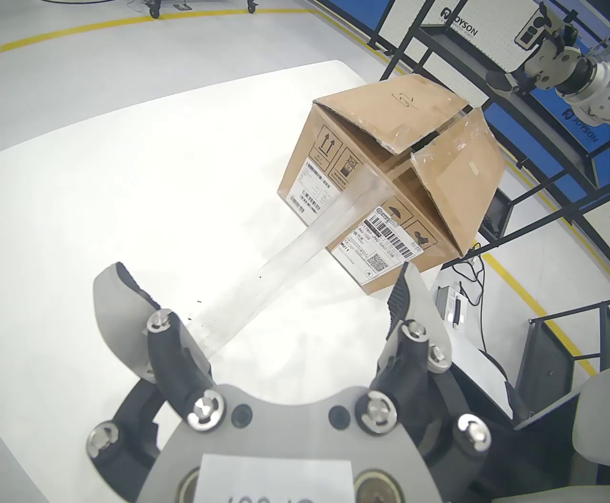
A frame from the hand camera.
Depth estimate for the brown cardboard box at (381, 191), please. Answer: roughly 25.0 cm
How distant is the brown cardboard box at (381, 191) from the point at (61, 408)? Answer: roughly 40.0 cm
Depth comparison between the point at (195, 299) and the point at (293, 88): which is farther? Answer: the point at (293, 88)
What's the camera's distance to the point at (519, 48)? Answer: roughly 175.3 cm
